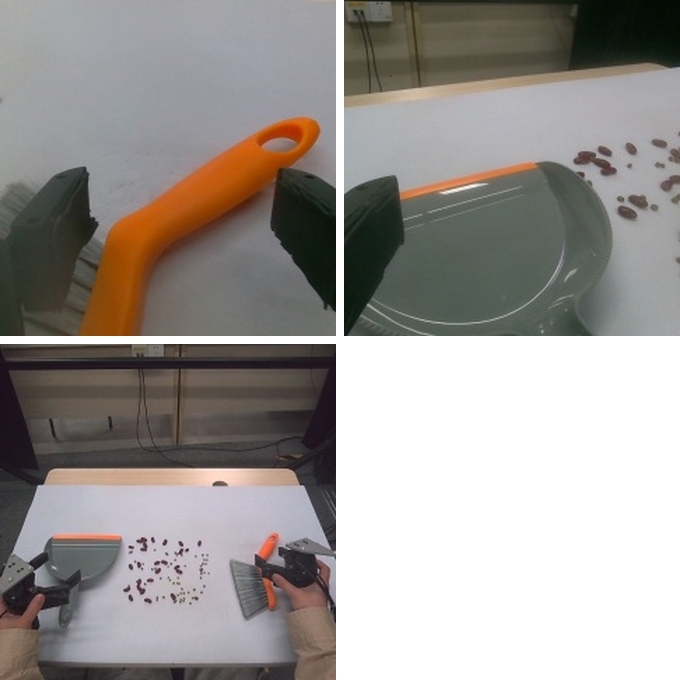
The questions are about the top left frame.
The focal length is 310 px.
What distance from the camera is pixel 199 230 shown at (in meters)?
0.14

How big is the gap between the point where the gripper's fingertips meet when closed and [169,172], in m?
0.04

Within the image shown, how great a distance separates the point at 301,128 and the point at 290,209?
75 millimetres

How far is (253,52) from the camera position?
22.7 cm

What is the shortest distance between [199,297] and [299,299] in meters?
0.04

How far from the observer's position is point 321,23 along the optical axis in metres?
0.25

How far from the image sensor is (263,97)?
192 mm

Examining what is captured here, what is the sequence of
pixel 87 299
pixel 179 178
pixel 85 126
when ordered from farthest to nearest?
pixel 85 126
pixel 179 178
pixel 87 299

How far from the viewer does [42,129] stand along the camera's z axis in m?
0.18

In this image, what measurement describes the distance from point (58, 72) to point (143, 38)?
0.08 metres

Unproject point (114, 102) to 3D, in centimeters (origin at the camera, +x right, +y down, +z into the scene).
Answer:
(-3.5, -4.2, 19.4)

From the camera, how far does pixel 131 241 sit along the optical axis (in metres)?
0.09

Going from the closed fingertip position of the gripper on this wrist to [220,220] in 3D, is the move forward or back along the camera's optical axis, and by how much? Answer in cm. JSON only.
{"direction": "forward", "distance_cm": 2.5}

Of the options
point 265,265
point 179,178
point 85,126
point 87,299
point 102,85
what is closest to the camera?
point 87,299

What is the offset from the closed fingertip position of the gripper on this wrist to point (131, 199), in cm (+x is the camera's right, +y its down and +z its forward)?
(-2.1, 0.9, 3.3)

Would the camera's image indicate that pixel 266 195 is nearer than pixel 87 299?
No

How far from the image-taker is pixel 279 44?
0.764 feet

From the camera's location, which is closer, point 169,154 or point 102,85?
point 169,154

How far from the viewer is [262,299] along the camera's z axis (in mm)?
115

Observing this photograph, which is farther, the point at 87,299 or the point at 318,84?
the point at 318,84

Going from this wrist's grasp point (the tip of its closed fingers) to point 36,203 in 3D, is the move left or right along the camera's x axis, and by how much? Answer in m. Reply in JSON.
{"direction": "left", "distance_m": 0.036}

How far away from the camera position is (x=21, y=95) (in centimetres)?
20.4

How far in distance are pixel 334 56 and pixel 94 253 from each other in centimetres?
21.1

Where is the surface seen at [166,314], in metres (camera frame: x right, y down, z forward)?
(-0.001, 0.054, 0.113)

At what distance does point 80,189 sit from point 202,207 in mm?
58

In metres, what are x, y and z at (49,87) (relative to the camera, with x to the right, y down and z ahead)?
(-0.083, -0.056, 0.209)

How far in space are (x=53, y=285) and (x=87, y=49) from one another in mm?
213
